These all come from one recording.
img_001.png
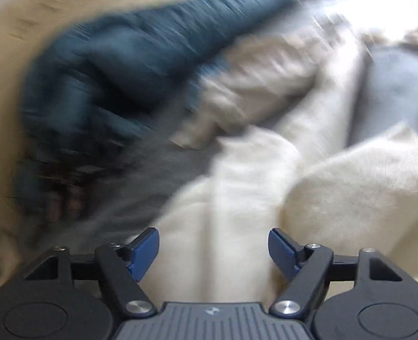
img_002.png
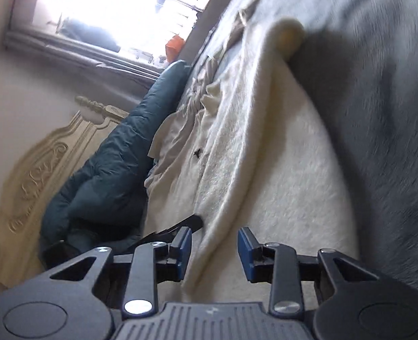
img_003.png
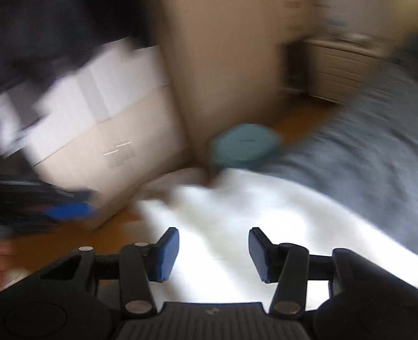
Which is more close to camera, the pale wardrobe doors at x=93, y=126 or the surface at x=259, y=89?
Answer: the pale wardrobe doors at x=93, y=126
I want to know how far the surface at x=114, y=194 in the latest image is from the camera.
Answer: 127.4 cm
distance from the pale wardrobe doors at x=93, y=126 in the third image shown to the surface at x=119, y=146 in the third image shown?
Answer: 17.3 cm
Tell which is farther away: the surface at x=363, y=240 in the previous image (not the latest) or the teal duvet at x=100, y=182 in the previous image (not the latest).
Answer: the teal duvet at x=100, y=182 in the previous image (not the latest)
